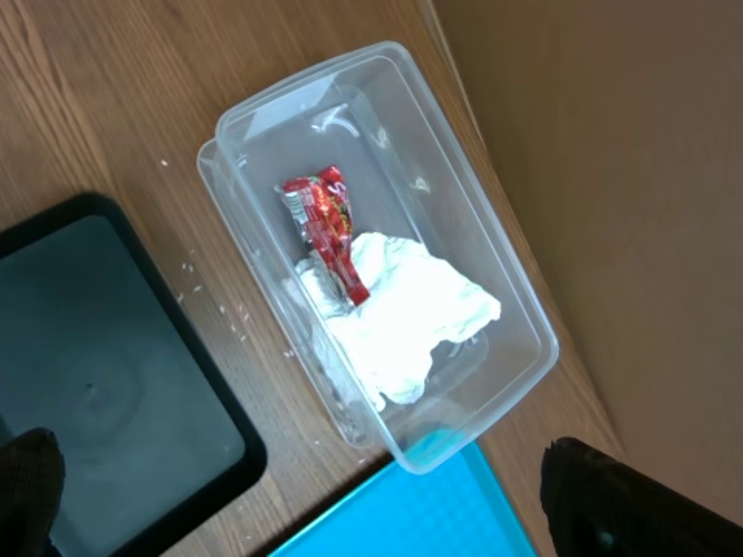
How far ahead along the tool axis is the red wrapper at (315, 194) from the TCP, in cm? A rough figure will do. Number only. 39
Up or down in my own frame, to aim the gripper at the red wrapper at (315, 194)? down
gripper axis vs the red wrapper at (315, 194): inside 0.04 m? Nope
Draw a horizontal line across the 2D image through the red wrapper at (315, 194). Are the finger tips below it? Yep
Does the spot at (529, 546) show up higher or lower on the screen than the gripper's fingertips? Lower
